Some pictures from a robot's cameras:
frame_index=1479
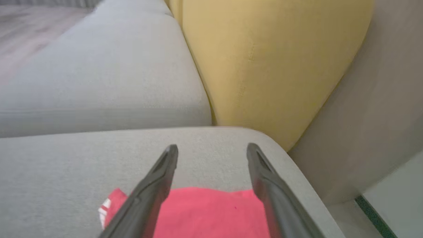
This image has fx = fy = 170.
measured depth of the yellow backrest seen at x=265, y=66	15.2 inches.
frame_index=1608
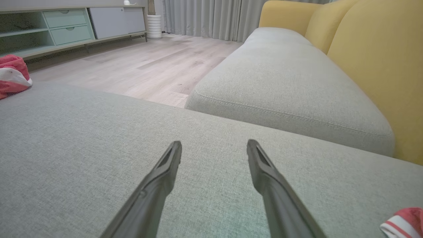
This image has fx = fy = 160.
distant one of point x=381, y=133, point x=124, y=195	Point x=381, y=133.
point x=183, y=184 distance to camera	6.4 inches.
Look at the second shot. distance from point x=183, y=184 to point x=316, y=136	13.8 inches.
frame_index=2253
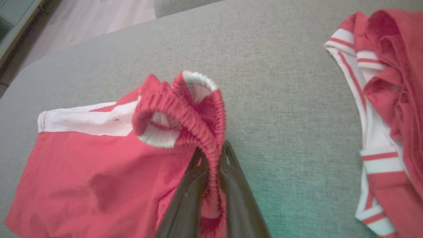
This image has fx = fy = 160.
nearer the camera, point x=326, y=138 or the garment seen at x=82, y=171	Point x=326, y=138.
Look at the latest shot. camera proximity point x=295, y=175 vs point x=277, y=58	Point x=295, y=175.
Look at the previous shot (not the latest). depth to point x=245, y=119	16.2 inches.
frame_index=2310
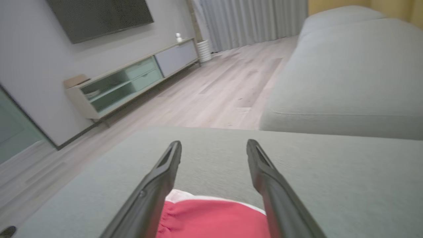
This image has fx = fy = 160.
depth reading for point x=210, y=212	7.0 inches.
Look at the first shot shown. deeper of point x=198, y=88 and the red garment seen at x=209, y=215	Point x=198, y=88.
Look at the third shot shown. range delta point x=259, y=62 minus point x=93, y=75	-3.4 inches.
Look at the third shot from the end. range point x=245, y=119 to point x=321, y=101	7.7 inches.
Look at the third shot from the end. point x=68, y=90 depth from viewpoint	14.0 inches.
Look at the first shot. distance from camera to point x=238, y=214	7.1 inches.
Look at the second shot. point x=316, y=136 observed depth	14.8 inches.
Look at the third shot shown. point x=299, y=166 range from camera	5.0 inches.
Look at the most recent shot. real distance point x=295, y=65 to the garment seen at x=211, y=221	28.0 inches.
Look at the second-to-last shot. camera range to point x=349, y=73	5.4 inches.
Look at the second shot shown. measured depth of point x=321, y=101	15.9 inches.
